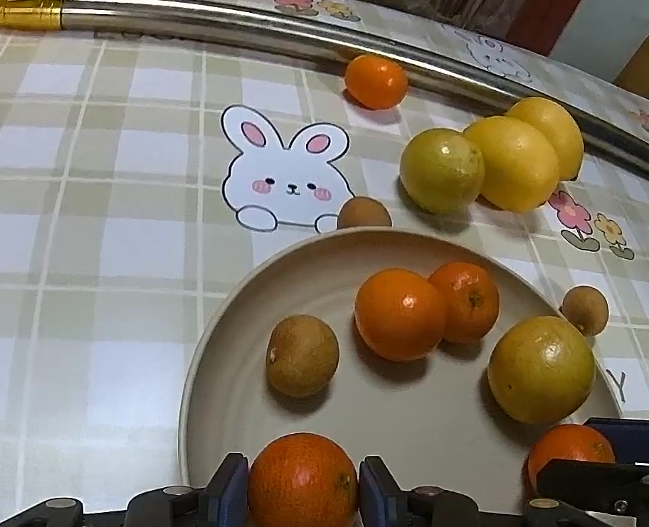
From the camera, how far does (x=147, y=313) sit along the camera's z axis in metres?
0.205

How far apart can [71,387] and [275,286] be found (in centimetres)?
8.6

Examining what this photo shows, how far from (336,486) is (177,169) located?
17.6cm

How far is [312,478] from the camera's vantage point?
5.48 inches

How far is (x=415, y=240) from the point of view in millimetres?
239

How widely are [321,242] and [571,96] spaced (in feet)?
1.389

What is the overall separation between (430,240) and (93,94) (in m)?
0.198

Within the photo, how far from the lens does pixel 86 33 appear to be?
0.307m

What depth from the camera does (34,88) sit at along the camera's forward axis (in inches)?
10.38

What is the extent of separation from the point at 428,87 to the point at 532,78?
7.18 inches

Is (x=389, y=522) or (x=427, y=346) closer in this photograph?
(x=389, y=522)

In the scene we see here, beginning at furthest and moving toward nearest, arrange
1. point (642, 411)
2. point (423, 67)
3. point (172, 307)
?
point (423, 67), point (642, 411), point (172, 307)

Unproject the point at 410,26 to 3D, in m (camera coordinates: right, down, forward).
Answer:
(0.081, -0.224, 0.465)

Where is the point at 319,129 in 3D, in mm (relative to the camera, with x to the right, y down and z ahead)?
(-2, -80, 311)

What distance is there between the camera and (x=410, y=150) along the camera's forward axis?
0.287 meters

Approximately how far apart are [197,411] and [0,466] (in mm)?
74

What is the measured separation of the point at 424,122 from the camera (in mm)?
355

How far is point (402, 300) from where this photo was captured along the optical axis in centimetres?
20.2

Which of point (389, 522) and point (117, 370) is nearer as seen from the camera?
point (389, 522)

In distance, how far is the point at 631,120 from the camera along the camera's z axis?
542 mm

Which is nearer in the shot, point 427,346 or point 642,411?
point 427,346

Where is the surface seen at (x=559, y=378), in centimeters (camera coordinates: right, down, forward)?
(9.3, 4.2, 19.4)

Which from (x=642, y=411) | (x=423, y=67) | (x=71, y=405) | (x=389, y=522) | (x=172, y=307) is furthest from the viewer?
(x=423, y=67)
